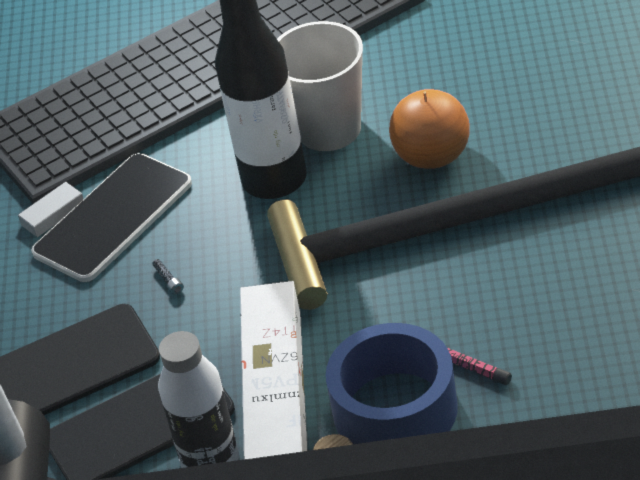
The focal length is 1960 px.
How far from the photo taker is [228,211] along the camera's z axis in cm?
173.7

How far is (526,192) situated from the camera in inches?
65.85

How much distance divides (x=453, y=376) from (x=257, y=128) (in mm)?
303

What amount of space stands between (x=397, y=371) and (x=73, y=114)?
0.449m

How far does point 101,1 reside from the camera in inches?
77.91

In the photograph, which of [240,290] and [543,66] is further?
[543,66]

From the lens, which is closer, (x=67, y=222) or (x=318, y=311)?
(x=318, y=311)

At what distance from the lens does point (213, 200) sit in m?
1.749

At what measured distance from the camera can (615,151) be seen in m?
1.725

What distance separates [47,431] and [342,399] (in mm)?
225

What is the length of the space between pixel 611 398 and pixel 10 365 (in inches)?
19.44

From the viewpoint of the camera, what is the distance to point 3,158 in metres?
1.806

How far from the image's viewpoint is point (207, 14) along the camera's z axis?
191.8cm

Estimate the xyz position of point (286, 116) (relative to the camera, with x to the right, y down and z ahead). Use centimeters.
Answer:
(-2.9, -10.6, 168.8)

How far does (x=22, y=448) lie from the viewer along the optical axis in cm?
140.8

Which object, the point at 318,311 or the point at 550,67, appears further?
the point at 550,67

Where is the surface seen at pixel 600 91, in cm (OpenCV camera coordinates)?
(25.5, -13.5, 178.3)
